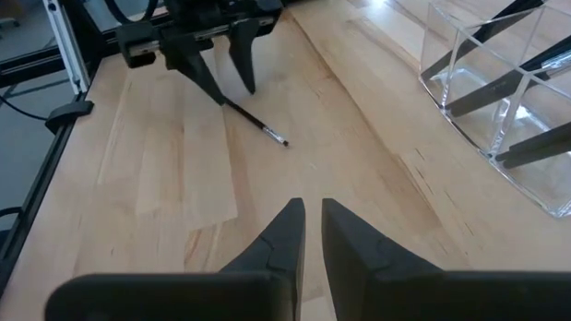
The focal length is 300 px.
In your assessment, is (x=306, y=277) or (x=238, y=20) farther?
(x=238, y=20)

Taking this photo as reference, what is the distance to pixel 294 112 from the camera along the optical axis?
0.319 metres

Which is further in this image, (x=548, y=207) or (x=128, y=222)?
(x=128, y=222)

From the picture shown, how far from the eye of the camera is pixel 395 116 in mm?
287

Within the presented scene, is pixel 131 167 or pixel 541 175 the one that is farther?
pixel 131 167

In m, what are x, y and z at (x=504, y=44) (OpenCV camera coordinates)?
(0.242, -0.128, 0.329)

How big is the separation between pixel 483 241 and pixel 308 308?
0.122 meters

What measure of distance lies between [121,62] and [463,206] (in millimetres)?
518

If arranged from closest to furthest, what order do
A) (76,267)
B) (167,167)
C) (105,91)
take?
1. (76,267)
2. (167,167)
3. (105,91)

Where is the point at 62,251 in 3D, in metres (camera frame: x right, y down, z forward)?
(-0.189, 0.077, 0.252)

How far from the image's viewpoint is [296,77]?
1.192 ft

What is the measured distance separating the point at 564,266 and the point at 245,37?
1.074 feet

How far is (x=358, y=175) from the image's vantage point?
0.248 metres

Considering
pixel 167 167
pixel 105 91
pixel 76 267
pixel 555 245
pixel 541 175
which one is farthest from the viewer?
pixel 105 91

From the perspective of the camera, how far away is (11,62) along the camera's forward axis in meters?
0.519

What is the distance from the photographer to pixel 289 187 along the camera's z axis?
0.831 feet

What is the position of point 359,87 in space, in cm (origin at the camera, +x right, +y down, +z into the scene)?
(8.1, -8.0, 32.8)

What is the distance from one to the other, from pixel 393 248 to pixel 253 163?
0.715 feet

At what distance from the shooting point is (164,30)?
0.297m

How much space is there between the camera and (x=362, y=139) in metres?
0.274

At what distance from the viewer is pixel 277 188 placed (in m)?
0.255

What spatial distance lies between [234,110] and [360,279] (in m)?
0.295

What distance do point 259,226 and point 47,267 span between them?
179 millimetres
